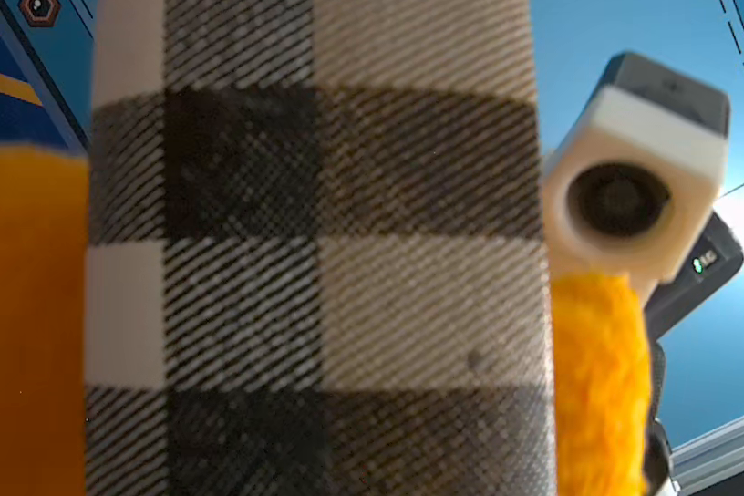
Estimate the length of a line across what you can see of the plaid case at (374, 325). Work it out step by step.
Real size ≈ 5.4 cm
Edges: (87, 330), (548, 323)
Size in the image = √((548 − 87)² + (330 − 323)²) = 461 px
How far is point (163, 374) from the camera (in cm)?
6.7
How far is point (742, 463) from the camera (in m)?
0.725
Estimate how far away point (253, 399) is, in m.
0.066
